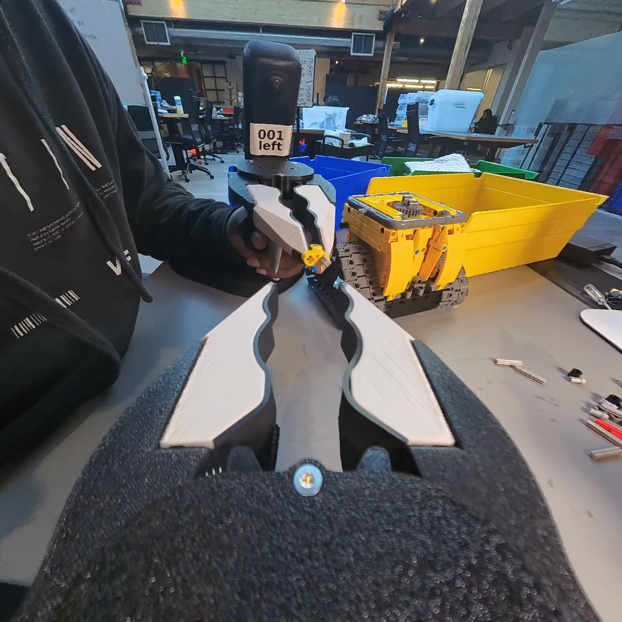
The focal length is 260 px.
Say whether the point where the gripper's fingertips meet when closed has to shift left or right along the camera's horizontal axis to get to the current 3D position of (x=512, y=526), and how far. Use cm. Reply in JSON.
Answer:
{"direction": "right", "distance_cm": 3.8}

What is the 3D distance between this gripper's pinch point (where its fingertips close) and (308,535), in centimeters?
12.0

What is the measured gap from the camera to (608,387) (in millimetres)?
231

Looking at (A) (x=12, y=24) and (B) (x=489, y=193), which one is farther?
(B) (x=489, y=193)

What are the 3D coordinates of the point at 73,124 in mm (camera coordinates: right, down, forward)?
(-191, -150, 211)

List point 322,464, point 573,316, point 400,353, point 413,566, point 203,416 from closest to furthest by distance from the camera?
point 413,566, point 203,416, point 400,353, point 322,464, point 573,316

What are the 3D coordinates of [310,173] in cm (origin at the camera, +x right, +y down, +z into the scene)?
(0.0, -12.9, 24.4)

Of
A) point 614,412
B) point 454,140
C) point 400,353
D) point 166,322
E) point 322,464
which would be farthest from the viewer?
point 454,140

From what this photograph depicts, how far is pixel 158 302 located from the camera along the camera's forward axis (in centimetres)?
31.2

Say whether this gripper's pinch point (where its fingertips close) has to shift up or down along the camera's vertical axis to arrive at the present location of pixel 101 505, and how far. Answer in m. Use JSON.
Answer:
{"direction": "down", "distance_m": 0.053}

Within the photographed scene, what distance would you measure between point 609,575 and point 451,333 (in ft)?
0.612

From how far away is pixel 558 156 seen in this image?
4.158m

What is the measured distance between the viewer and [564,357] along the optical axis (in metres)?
0.258

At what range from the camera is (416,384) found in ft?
0.252

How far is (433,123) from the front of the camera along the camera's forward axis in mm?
3499

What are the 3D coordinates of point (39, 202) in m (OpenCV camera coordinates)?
(-0.181, -0.072, 0.174)

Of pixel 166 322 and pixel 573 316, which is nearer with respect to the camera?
pixel 166 322

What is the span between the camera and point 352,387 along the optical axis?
76mm

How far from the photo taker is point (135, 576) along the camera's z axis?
0.132 feet

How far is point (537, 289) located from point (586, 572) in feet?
1.097

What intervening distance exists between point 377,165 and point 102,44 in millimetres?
2744

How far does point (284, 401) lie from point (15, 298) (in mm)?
182

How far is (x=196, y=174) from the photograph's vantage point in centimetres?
430.1

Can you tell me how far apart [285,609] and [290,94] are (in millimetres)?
287

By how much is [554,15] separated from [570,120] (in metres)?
1.784

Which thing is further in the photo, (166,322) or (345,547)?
(166,322)

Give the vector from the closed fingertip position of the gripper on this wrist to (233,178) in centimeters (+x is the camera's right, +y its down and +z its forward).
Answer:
(-6.6, -10.0, 7.2)
